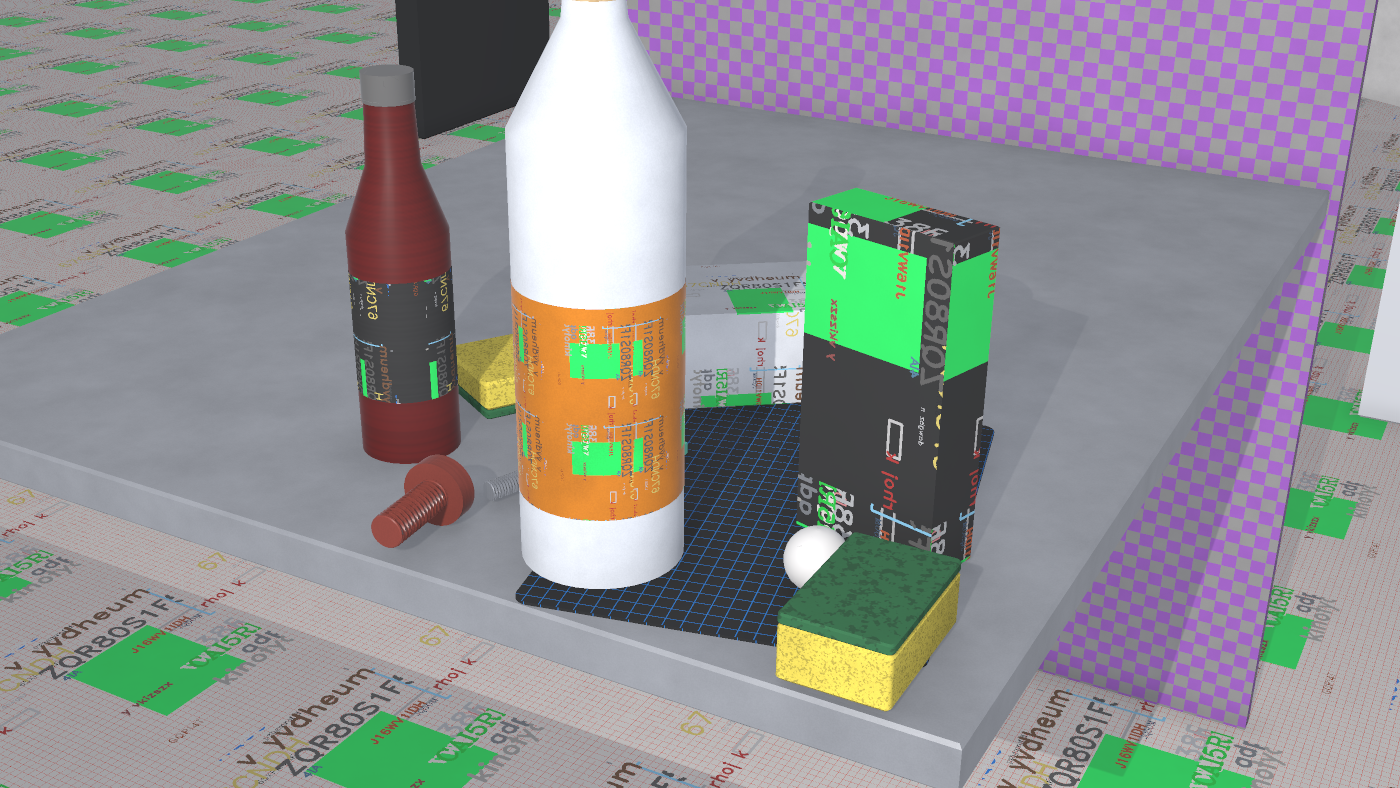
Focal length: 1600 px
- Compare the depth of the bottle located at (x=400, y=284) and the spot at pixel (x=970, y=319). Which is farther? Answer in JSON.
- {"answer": "bottle located at (x=400, y=284)"}
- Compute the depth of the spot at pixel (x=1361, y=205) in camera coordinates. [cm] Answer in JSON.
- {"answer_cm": 352.7}
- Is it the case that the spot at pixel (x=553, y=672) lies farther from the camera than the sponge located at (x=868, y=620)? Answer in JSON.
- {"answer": true}
